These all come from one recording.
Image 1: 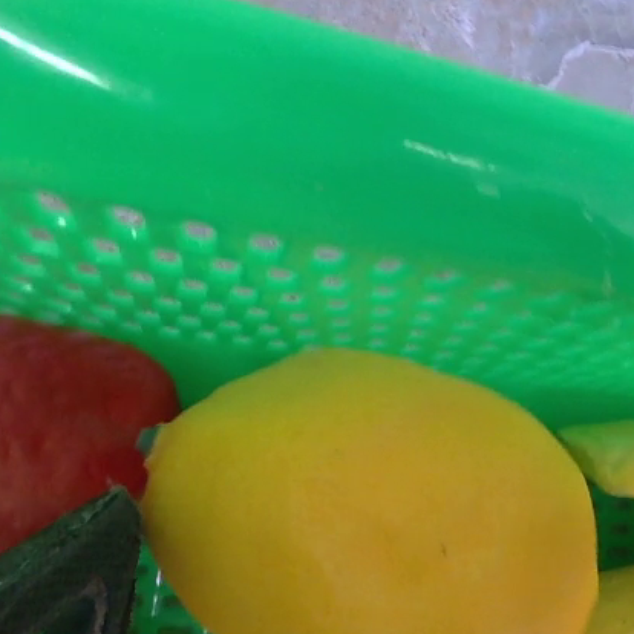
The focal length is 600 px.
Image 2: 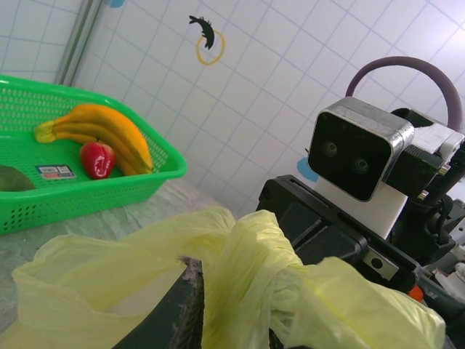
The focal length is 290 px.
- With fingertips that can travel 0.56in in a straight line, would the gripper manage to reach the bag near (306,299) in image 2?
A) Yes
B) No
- B)
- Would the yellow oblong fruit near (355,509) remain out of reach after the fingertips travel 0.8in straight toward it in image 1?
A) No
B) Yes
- A)
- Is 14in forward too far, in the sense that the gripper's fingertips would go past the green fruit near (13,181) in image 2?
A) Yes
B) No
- A)
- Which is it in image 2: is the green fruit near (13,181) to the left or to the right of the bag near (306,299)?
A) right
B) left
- B)
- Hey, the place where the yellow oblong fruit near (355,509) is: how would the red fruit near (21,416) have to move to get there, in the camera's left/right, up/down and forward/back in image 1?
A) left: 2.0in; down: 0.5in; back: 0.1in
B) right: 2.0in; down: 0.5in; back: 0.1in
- B)
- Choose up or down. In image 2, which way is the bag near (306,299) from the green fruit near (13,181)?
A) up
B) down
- B)
